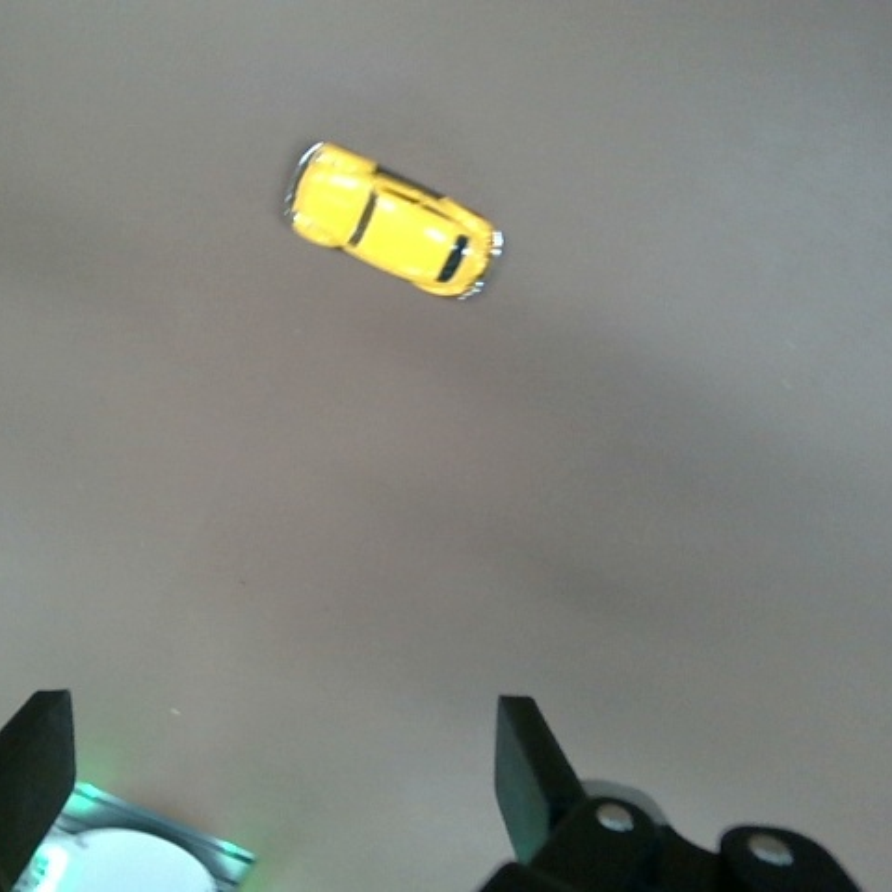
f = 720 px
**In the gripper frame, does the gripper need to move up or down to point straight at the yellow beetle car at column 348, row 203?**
Up.

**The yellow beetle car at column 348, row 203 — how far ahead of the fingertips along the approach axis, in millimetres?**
About 211mm.

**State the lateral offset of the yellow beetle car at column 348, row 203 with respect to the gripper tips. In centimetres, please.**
1.7cm right.

